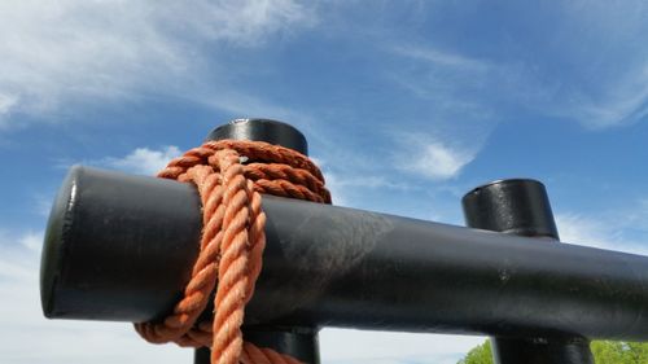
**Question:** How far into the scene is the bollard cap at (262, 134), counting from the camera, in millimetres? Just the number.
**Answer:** 1278

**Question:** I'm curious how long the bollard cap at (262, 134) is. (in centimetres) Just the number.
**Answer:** 13.0

